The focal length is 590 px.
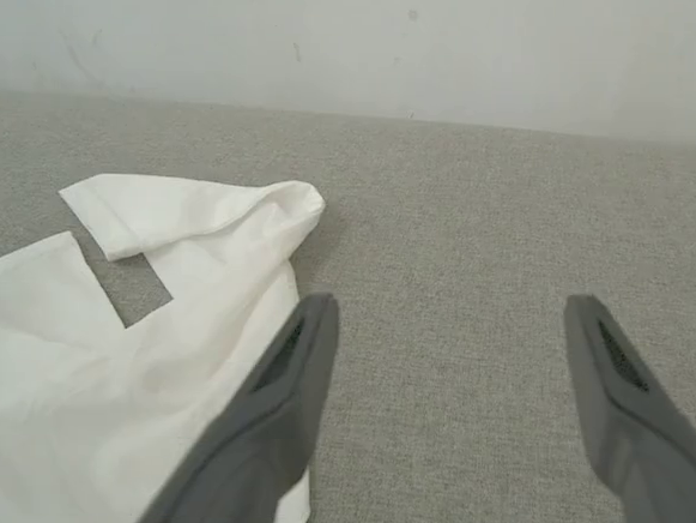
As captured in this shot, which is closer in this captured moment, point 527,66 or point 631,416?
point 631,416

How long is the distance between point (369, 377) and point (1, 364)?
6.73 inches

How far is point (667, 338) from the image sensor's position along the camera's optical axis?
29.1 cm

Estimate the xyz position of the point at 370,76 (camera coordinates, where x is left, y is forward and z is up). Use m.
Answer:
(-0.024, 0.628, 0.197)

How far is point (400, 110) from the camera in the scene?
0.646 meters

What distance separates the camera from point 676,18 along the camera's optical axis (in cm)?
50.5

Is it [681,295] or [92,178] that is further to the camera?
[92,178]

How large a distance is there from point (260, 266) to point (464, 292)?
0.111 metres

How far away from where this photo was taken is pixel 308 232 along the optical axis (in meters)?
0.353

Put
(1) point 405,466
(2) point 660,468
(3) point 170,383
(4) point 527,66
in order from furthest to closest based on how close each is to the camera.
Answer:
(4) point 527,66
(3) point 170,383
(1) point 405,466
(2) point 660,468

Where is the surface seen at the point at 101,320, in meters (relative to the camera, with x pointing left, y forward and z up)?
(0.124, 0.328, -0.030)

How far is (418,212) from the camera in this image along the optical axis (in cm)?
38.1

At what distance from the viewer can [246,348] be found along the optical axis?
0.990 feet

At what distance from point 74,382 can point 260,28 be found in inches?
17.55

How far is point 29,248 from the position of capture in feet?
1.225

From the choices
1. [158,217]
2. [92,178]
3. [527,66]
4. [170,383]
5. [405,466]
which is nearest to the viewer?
[405,466]

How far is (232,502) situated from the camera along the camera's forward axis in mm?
76

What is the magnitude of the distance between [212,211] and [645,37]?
43.8cm

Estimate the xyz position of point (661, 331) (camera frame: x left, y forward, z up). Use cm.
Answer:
(-16.7, 29.5, -3.8)

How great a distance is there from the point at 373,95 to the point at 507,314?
15.67 inches

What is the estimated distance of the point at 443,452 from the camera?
26.0cm

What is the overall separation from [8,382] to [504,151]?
34.2 centimetres

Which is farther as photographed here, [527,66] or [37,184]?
[527,66]
